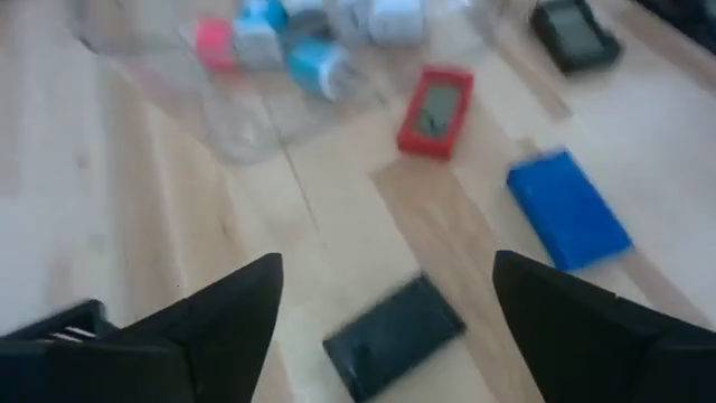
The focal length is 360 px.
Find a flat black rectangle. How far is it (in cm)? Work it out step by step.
Position in the image: (394, 337)
Opposite edges: (340, 374), (445, 301)
Apparent size = √((445 − 340)² + (374 − 301)²) = 128 px
True size ≈ 6.4 cm
Depth = focal length × true size / apparent size = 360 × 6.4 / 128 = 18.0 cm
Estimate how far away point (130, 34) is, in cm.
39.2
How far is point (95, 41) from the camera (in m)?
0.40
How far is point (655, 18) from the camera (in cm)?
27.3
